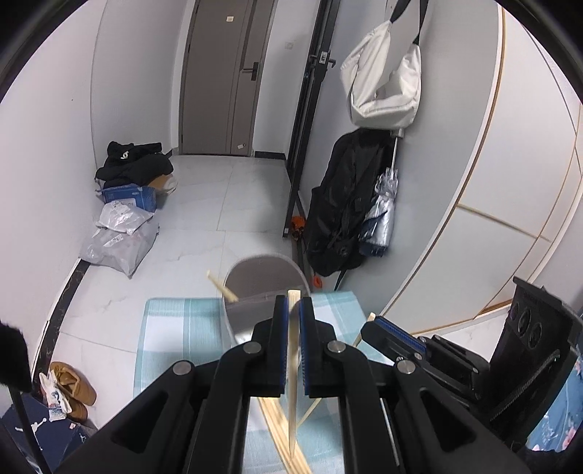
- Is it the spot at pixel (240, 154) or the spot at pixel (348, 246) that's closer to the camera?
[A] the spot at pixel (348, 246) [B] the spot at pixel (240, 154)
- A
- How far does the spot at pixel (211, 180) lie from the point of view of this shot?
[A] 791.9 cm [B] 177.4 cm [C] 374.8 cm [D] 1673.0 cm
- B
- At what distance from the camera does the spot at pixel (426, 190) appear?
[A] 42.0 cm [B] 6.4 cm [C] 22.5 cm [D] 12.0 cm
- A
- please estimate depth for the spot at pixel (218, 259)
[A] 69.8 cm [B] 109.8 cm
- B
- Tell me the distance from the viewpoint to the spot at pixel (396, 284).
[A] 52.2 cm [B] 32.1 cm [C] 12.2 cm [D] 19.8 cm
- A
